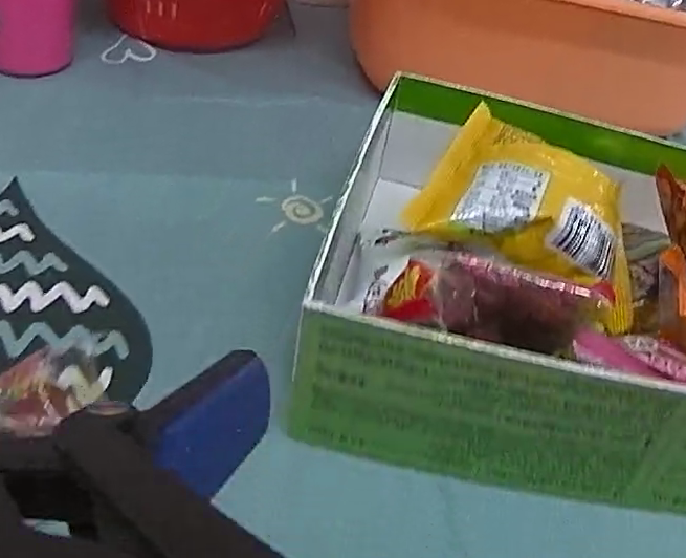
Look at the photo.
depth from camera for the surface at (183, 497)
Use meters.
0.082 meters from the camera.
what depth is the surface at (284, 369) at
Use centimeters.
Around 32.6 centimeters.
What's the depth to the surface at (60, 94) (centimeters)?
I'd say 48.3 centimeters.
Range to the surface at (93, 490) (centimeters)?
Depth: 8.8 centimeters.
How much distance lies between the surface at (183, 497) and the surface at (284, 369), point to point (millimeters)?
I get 245 millimeters.
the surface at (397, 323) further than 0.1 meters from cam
yes
